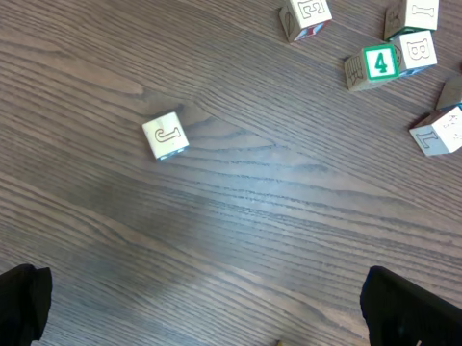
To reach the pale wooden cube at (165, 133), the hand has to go left.
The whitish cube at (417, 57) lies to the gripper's right.
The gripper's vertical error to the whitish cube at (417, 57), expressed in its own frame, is 4.5 cm up.
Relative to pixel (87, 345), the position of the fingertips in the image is higher.
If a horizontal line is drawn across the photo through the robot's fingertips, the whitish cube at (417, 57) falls above it.
